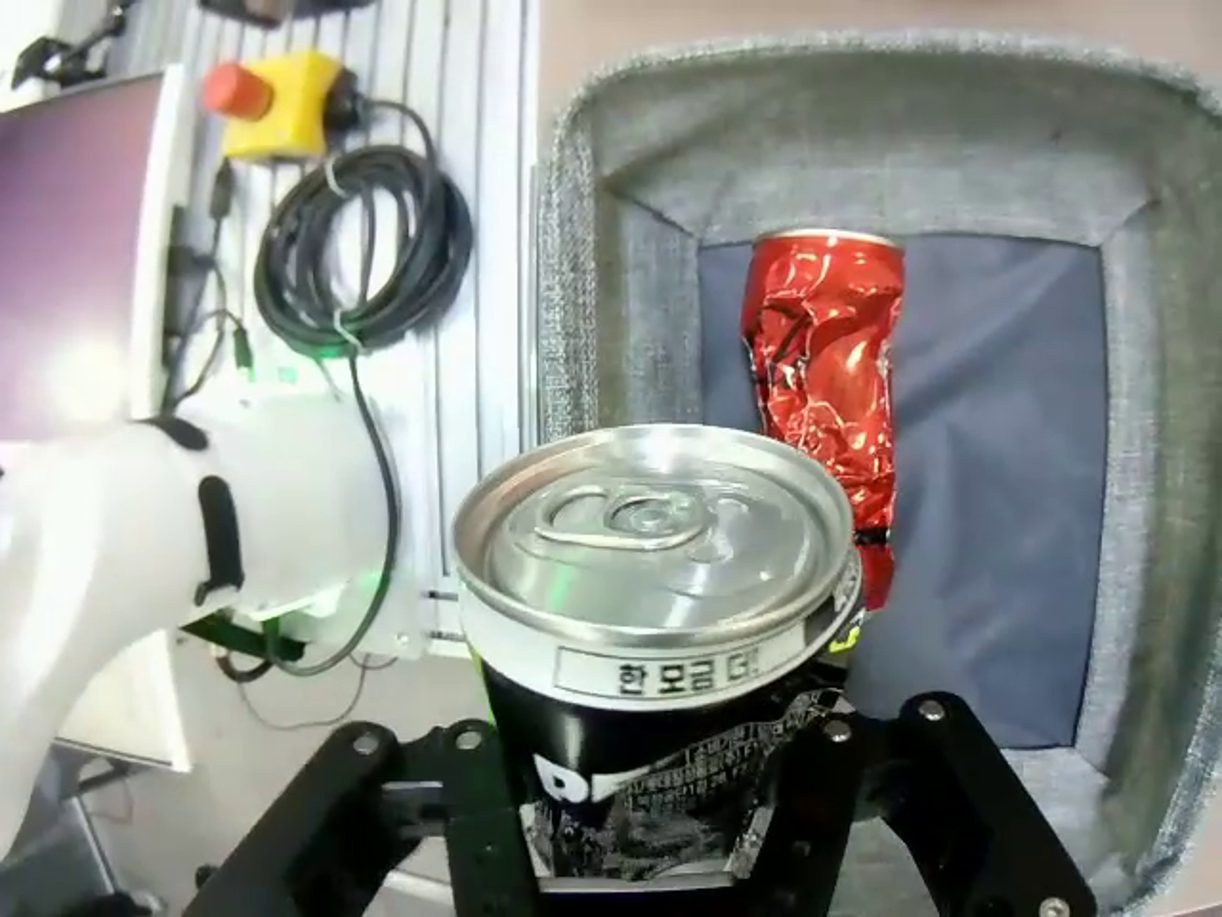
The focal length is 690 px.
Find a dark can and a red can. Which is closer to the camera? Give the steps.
Dark can: at (659, 574), depth ≈ 9.7 cm
Red can: at (825, 287), depth ≈ 20.0 cm
Compare the depths: 9.7 < 20.0
Answer: dark can
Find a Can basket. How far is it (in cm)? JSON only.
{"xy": [1041, 172], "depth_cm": 20.5}
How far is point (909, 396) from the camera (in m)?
0.240
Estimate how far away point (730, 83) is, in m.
0.186
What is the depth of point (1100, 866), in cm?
18.6
